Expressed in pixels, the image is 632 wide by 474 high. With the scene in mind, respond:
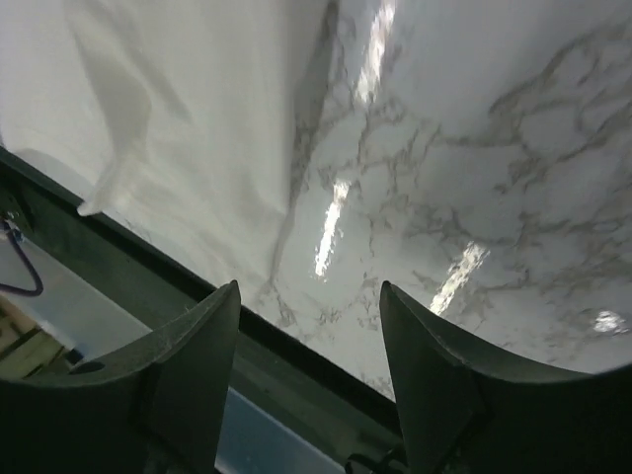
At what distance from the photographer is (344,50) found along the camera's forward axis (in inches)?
4.93

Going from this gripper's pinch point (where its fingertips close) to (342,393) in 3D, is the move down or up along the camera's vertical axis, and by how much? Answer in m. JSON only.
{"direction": "down", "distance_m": 0.089}

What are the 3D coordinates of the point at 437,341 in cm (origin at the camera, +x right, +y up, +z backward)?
(2.8, -2.4, -8.8)

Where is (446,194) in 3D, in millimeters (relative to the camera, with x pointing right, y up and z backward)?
(47, 16, -137)

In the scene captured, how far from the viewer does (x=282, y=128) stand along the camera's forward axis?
15.8 cm

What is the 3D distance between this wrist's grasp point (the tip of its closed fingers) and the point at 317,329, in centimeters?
9.7

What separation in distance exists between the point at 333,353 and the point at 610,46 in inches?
8.03

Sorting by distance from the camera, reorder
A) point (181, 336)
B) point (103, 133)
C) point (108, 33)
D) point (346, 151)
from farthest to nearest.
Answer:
1. point (103, 133)
2. point (108, 33)
3. point (346, 151)
4. point (181, 336)

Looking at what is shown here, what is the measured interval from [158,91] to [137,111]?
24mm

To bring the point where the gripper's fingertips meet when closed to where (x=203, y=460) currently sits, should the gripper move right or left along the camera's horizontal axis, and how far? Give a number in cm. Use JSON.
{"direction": "left", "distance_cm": 2.7}

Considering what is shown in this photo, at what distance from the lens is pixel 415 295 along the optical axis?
0.176 m

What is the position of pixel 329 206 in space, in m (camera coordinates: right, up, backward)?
(0.007, 0.014, -0.171)

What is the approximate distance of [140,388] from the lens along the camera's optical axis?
0.214ft

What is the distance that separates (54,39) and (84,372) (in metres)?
0.212

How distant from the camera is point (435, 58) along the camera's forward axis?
0.112 m

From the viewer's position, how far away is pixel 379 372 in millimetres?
231

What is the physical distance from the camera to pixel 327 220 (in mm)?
177

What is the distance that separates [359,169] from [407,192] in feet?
0.067

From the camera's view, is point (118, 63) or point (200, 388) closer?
point (200, 388)

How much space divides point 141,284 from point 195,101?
225 mm

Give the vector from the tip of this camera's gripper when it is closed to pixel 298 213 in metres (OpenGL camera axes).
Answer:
(-0.005, 0.032, -0.036)

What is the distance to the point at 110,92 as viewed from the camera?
0.204 meters

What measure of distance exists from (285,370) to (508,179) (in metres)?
0.227

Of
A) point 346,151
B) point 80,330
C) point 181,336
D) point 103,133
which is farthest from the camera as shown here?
point 80,330

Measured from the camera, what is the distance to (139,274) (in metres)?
0.335

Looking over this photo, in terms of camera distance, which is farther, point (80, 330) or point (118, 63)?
point (80, 330)
